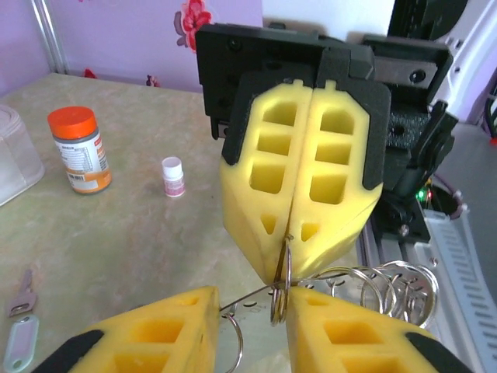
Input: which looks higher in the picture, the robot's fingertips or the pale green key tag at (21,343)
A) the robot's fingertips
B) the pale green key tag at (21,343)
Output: A
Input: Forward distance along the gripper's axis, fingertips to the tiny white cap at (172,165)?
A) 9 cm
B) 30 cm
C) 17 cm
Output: B
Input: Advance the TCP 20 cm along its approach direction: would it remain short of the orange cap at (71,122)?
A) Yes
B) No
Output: A
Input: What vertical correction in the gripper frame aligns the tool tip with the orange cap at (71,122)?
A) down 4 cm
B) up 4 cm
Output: A
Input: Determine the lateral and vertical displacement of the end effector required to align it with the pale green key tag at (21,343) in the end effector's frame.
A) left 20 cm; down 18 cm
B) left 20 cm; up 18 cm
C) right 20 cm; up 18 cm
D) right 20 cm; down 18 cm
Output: A
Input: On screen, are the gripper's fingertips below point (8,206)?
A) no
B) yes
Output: B
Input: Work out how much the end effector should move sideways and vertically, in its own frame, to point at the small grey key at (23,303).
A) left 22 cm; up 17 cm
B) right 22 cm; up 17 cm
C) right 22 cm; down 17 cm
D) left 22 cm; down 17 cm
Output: D
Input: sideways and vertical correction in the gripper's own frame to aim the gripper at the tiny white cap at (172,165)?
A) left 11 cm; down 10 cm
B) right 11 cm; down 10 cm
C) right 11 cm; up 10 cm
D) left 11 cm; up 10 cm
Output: A
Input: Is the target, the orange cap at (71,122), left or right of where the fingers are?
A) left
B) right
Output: A
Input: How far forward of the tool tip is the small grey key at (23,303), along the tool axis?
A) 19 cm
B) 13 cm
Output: B
